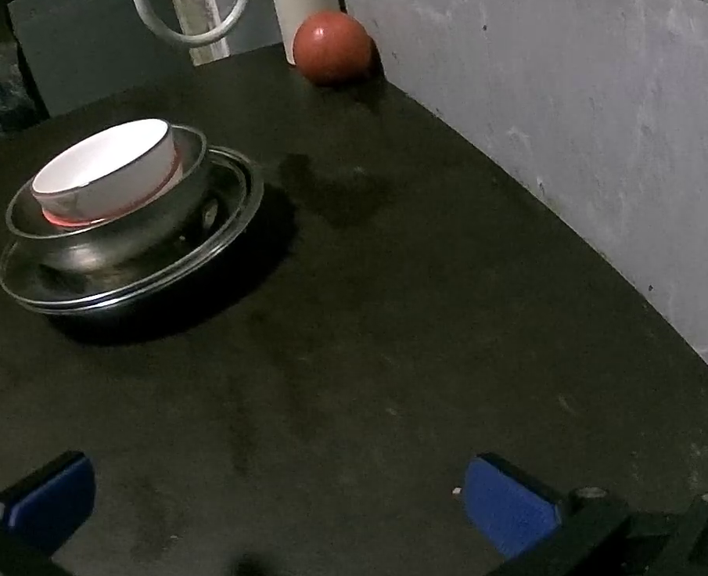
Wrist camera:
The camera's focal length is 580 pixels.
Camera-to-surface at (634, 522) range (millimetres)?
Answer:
About 84 mm.
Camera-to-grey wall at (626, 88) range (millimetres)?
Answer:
About 234 mm.
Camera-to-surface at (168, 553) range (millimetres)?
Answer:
About 196 mm.
